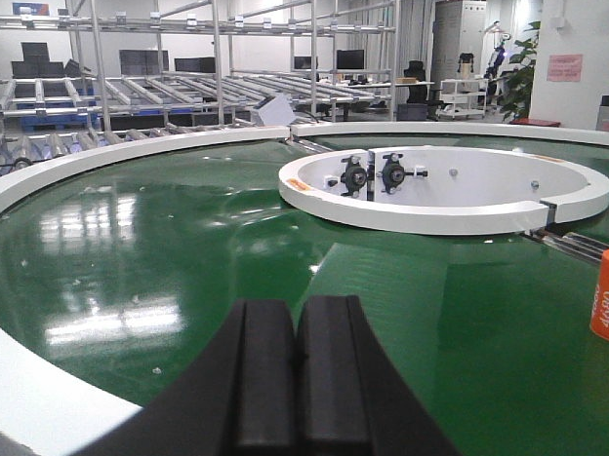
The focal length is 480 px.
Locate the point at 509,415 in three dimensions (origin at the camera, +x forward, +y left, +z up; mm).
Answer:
(357, -147, -134)

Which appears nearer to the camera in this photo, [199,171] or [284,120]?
[199,171]

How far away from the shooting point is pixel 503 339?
45.2 centimetres

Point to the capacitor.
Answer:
[607,294]

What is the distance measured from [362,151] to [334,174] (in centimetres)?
10.3

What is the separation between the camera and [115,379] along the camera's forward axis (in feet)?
1.30

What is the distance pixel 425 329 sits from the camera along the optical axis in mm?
468

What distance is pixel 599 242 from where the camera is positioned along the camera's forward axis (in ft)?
2.27

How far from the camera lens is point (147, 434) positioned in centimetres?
7.4

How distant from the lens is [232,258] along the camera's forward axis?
2.077 feet

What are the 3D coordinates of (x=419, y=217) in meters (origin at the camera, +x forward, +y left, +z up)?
(0.697, -0.165, 0.015)

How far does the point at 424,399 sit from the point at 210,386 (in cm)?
32.3

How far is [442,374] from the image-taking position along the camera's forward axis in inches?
15.82

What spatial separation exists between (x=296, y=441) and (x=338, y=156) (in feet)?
3.52

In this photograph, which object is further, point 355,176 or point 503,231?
point 355,176

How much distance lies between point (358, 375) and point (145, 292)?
487mm

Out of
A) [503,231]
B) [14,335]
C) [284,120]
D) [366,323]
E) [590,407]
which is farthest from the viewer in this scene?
[284,120]

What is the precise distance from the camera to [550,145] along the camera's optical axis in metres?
1.43
